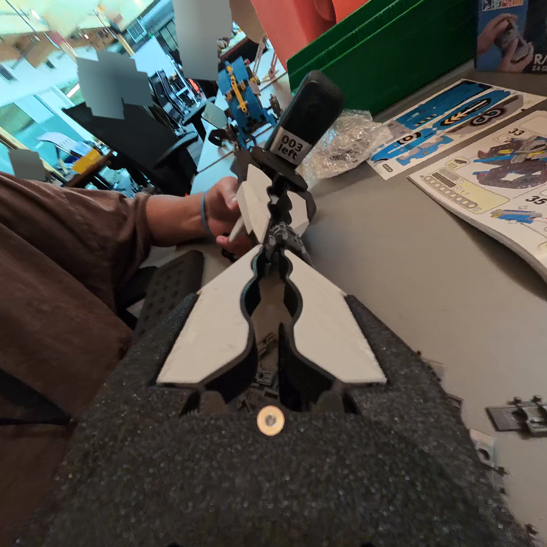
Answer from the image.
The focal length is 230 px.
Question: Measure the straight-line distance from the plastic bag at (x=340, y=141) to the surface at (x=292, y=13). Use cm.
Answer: roughly 40.4 cm

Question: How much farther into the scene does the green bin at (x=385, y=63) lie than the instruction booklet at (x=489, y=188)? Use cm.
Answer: roughly 12.2 cm

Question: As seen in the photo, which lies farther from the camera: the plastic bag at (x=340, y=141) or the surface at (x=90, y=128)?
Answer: the surface at (x=90, y=128)

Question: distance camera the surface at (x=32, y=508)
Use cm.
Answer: roughly 22.0 cm

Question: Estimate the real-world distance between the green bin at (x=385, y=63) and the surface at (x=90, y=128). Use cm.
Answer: roughly 114.4 cm

